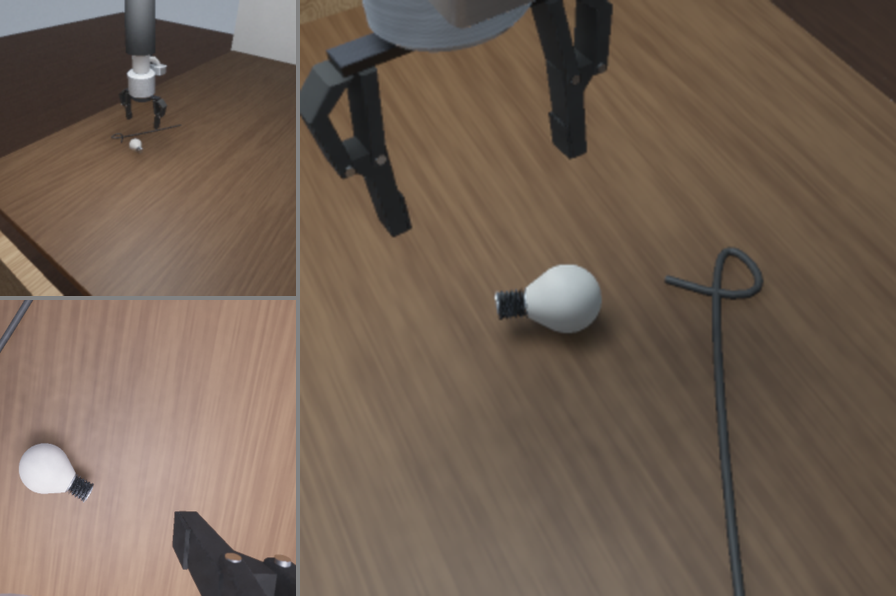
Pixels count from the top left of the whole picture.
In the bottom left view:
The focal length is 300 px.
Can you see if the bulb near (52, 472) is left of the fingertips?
Yes
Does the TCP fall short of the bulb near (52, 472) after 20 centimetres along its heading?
No
